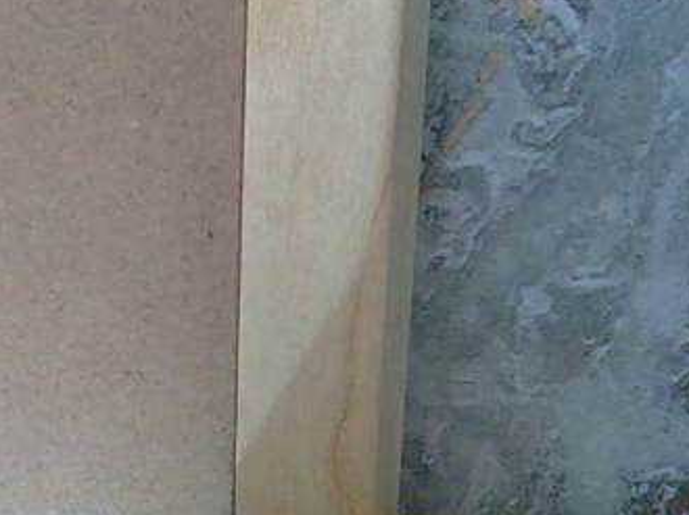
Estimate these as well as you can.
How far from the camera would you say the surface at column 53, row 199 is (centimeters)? 10.3 cm.
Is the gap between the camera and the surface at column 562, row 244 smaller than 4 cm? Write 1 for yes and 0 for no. 0
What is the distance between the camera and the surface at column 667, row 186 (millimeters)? 84 mm.
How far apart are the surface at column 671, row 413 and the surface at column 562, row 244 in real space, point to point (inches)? 0.8 in.
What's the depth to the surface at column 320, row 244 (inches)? 3.3 in.
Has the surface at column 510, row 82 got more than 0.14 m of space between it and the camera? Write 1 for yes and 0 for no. 0
